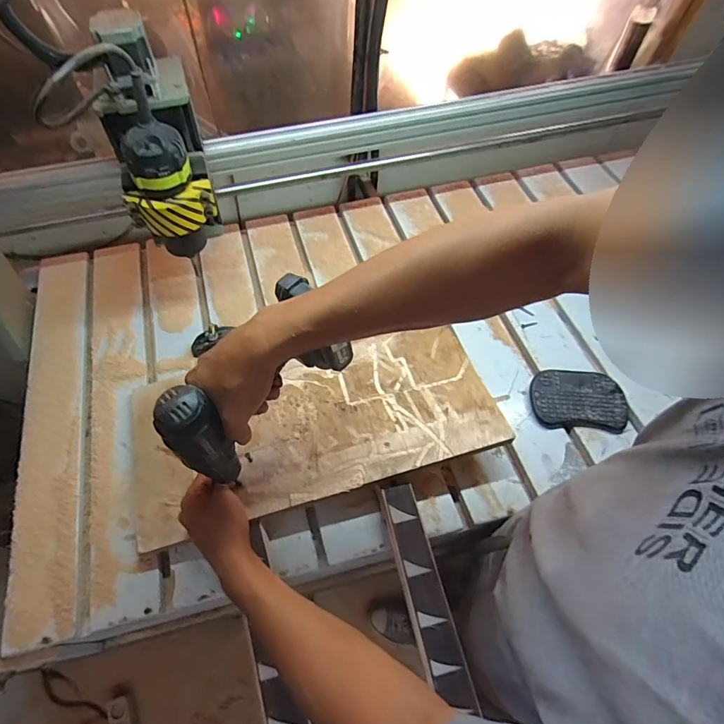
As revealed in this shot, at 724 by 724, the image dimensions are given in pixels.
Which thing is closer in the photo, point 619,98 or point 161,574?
point 161,574

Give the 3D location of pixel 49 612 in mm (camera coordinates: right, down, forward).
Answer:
(-395, 317, 470)

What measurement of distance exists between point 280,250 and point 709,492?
744 millimetres

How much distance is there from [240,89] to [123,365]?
79.3cm

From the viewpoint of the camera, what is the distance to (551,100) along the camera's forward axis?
0.764m

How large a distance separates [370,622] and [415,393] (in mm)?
867

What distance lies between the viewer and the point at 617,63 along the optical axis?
3.764 ft

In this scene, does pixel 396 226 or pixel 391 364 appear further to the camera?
pixel 396 226

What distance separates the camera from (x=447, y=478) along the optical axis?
61.6 cm

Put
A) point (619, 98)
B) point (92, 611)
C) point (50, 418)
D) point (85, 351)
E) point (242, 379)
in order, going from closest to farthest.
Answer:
1. point (242, 379)
2. point (92, 611)
3. point (50, 418)
4. point (85, 351)
5. point (619, 98)

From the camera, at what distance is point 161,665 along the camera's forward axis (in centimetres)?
105.7

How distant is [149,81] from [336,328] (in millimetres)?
419

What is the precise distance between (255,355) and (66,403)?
1.571 ft

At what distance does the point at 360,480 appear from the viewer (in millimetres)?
542

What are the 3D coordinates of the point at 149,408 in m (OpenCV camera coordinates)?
(-0.325, 0.073, 0.603)

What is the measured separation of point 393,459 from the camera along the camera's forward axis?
556 mm

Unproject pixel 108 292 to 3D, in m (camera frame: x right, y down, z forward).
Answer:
(-0.483, -0.129, 0.753)

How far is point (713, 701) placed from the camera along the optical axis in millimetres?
171

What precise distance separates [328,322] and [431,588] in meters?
0.390

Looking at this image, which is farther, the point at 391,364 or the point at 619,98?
the point at 619,98

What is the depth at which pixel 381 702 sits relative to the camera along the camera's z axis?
0.299 metres

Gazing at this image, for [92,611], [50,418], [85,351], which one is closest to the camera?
[92,611]

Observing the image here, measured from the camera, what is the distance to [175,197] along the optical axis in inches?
21.23
